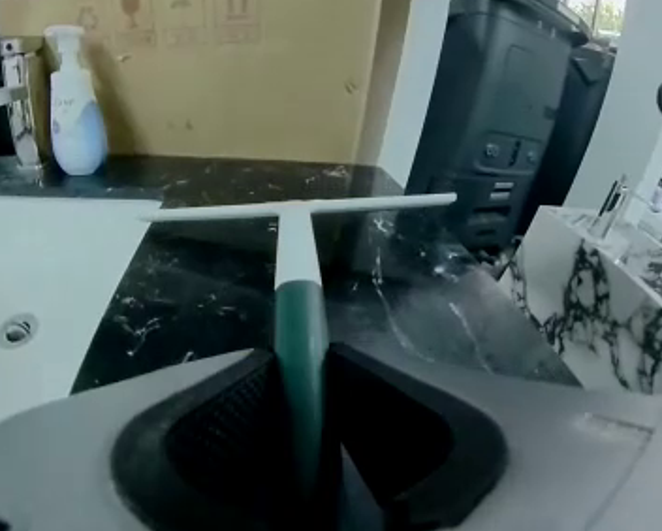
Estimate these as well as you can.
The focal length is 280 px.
(1) How far off is the dark grey machine at pixel (510,121) from whoever took this picture? Report lengths in m. Don't guess: give 'skip' if it isn't shown.
Solution: 0.737 meters
(2) Give a pixel on a white spray bottle, and its distance along the optical axis in m. Don't guess: give 'skip' if it isn't shown.
Solution: (72,106), 0.198 meters
(3) Roughly how far is the spot at pixel (236,170) from the spot at pixel (249,373) in the actual scene? Report lengths in m.
Solution: 0.297 meters
(4) Range to the black marble counter at pixel (435,298)? Report lengths in m. Don't guess: give 'skip' if it isn't shown.
Solution: 0.208 meters
(5) For my depth test, please say which of the spot at pixel (520,283) and the spot at pixel (316,450) is the farther object.
Solution: the spot at pixel (520,283)
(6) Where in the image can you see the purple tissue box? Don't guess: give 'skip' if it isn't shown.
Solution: skip
(7) From where the camera is, is the squeegee at pixel (298,279) the more distant one compared to the spot at pixel (64,83)? True or false? Don't guess: give 'skip' if it isn't shown.
Solution: false
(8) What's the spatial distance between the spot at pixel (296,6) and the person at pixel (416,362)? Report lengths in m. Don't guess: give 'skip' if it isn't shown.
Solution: skip
